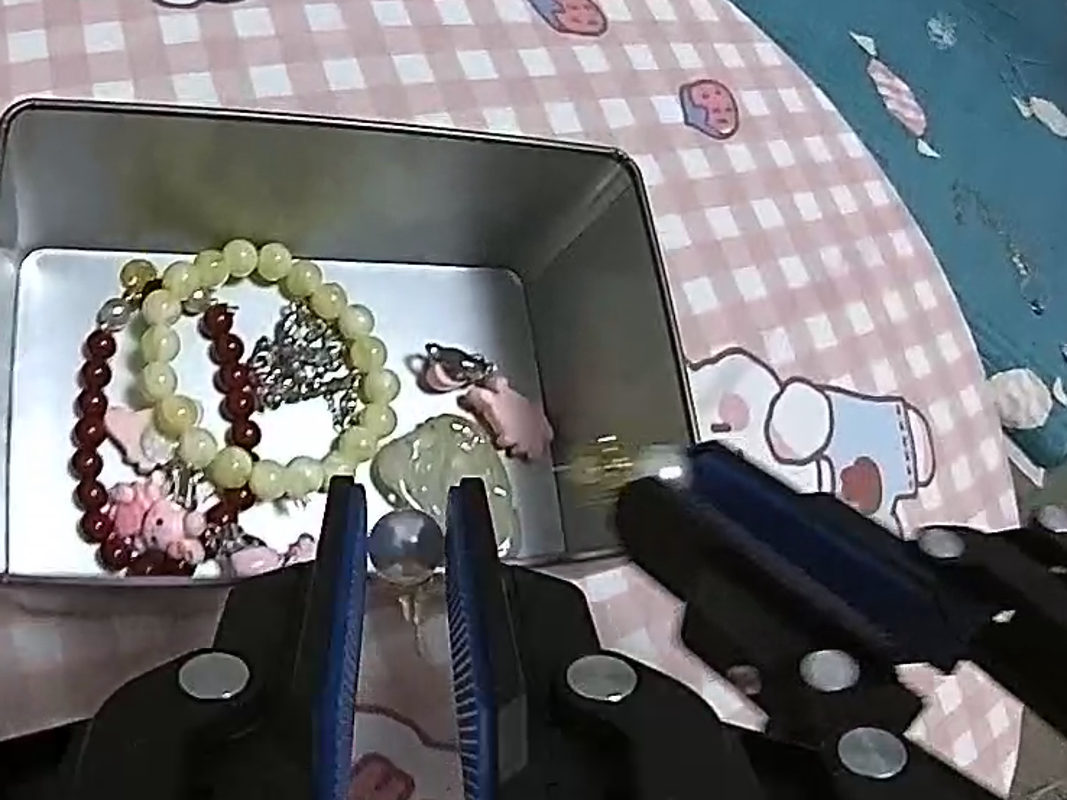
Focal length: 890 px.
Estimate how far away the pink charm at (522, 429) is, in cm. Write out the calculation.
Physical size ~ 2.7 cm
Edge pixels: (480, 384), (546, 455)
Size in pixels = sqrt((546 - 480)**2 + (455 - 384)**2) = 97 px
Distance from the camera = focal length * physical size / size in pixels = 890 * 2.7 / 97 = 24.8 cm
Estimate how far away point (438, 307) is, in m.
0.251
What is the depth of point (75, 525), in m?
0.194
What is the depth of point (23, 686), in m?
0.176
